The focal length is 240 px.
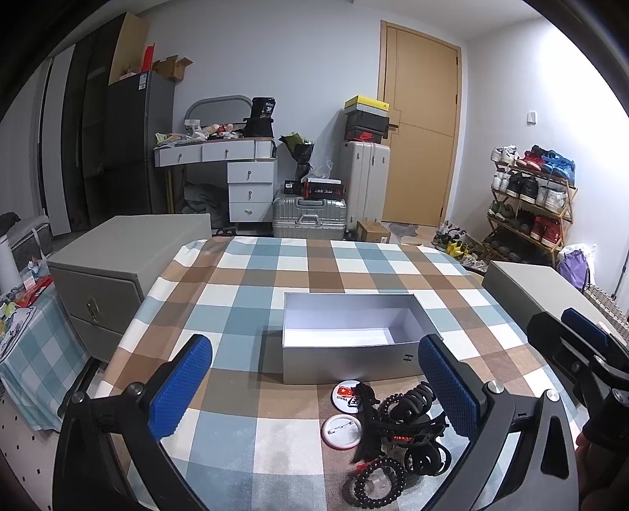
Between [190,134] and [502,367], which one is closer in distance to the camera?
[502,367]

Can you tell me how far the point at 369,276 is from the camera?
484 millimetres

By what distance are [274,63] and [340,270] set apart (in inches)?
81.77

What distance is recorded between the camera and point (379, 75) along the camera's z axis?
161.0 cm

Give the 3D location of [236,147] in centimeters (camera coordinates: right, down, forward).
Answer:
(-54.0, -83.8, 146.3)

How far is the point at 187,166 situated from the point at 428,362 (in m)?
2.347

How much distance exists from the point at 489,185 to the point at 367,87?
138.3cm

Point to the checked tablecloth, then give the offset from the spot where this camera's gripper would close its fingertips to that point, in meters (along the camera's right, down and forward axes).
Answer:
(314, 267), offset (0.000, -0.037, 0.375)

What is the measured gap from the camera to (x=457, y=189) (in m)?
2.125

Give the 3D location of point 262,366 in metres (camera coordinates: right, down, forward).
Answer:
(-0.064, 0.118, 0.272)

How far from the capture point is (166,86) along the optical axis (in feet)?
4.391

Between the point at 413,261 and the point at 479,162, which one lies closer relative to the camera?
the point at 413,261

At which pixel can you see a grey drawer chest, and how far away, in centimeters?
(114, 271), 34.2 centimeters

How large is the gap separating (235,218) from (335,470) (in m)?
1.786

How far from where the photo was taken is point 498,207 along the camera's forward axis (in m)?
1.304

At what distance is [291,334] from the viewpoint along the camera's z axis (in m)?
0.322

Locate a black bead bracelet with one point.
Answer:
(379, 483)

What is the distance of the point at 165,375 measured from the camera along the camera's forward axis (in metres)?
0.068

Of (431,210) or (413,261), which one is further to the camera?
(431,210)

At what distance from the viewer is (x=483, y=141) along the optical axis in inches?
62.92
